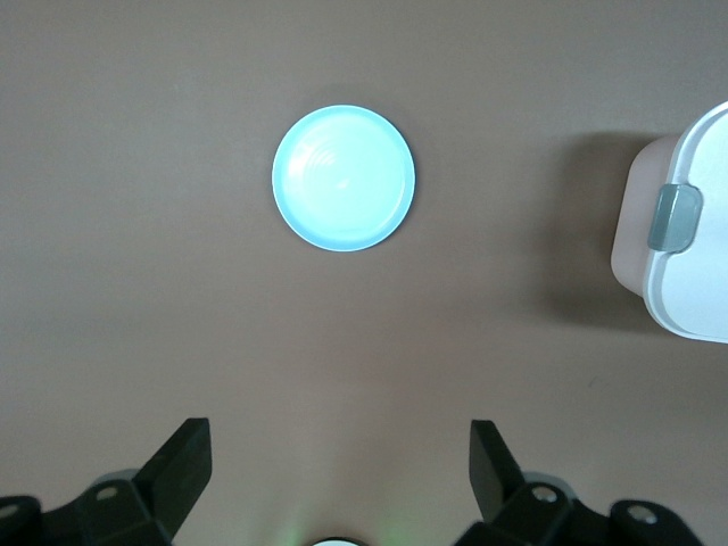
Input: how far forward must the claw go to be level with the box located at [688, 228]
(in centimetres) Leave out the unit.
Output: 26.6
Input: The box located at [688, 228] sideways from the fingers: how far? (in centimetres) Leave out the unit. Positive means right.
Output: +32.0
